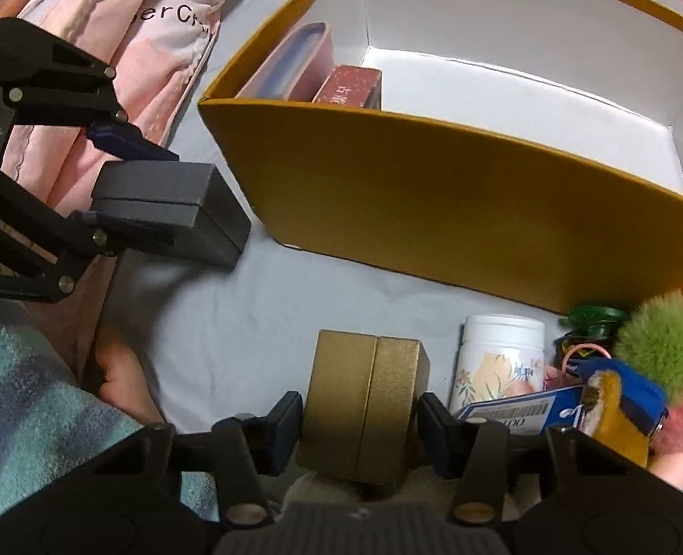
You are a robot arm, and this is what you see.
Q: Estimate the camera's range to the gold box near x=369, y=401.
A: 0.127 m.
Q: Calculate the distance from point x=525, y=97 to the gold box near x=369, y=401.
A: 0.281 m.
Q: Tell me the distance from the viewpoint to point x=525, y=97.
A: 0.273 m.
